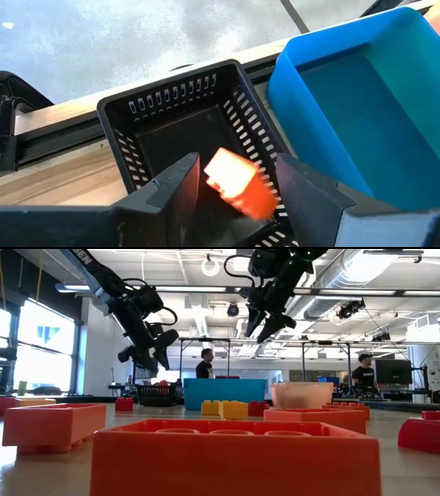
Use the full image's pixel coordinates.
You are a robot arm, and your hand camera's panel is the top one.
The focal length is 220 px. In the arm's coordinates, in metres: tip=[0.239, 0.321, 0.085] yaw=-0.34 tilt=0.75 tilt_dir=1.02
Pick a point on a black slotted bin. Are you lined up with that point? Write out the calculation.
Black slotted bin: at (172, 109)
Going straight down, the gripper lands at: (212, 187)
Error right in the image: about -0.040 m
Error up in the image: about 0.063 m
Image right, in the arm's axes = (cos(yaw), sin(yaw)) = (cos(-0.34), sin(-0.34)) = (0.943, -0.333)
Image up, in the arm's axes = (-sin(yaw), cos(yaw)) = (0.333, 0.943)
Move = error right * image right + error up * image up = -0.040 * (0.943, -0.333) + 0.063 * (0.333, 0.943) = (-0.017, 0.073) m
Goal = tip + move = (0.239, 0.321) + (-0.017, 0.073) = (0.222, 0.394) m
Distance to move = sqrt((-0.017)^2 + 0.073^2) = 0.075 m
Lined up (within 0.02 m)? 0.075 >= 0.02, so no
